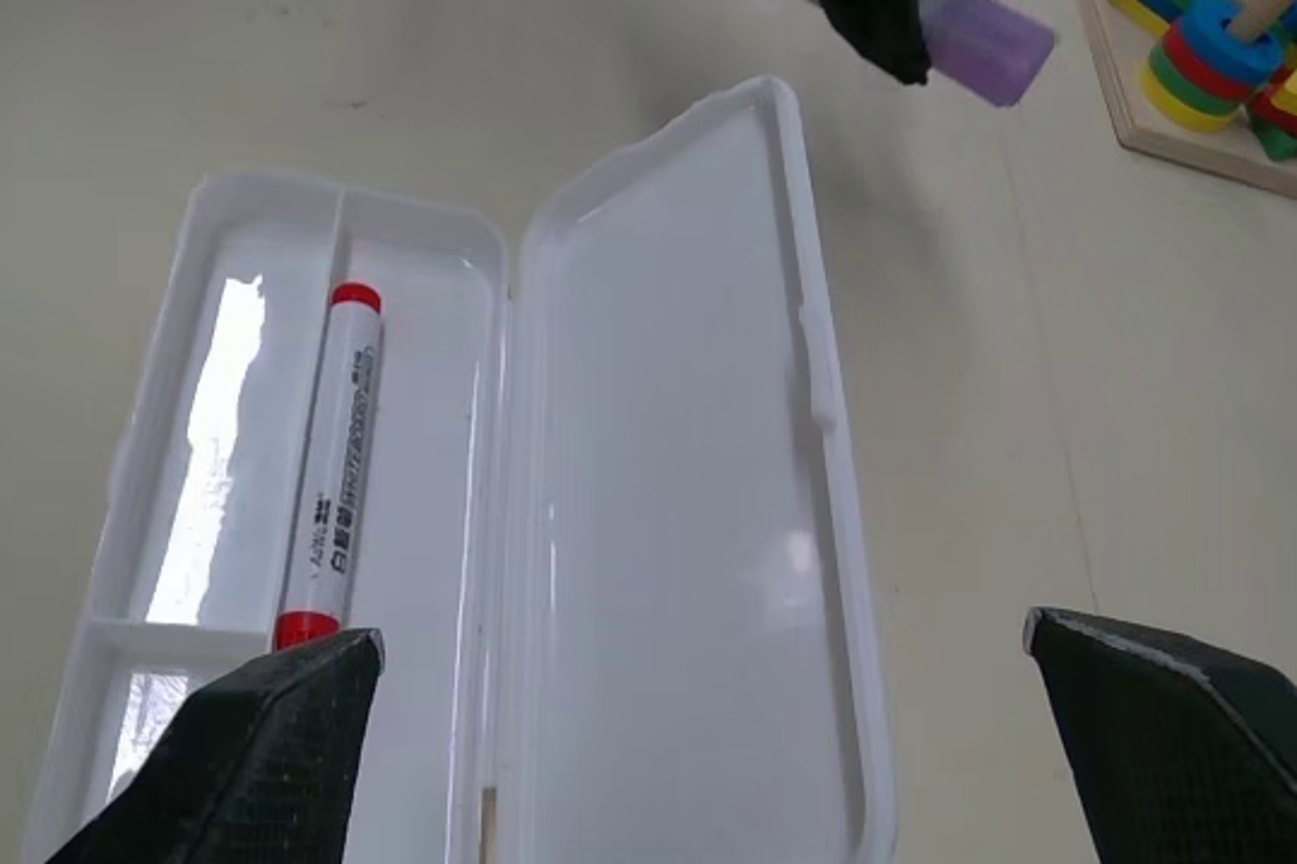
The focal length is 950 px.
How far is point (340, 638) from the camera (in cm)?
9.7
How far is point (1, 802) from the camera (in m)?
0.189
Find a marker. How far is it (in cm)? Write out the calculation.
Location: (333, 482)
Edges: (305, 463), (366, 474)
Size in the image = √((366 − 305)² + (474 − 463)²) = 62 px
Actual size ≈ 1.5 cm
Depth = focal length × actual size / size in the image = 950 × 1.5 / 62 = 23.0 cm
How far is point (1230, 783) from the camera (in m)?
0.069
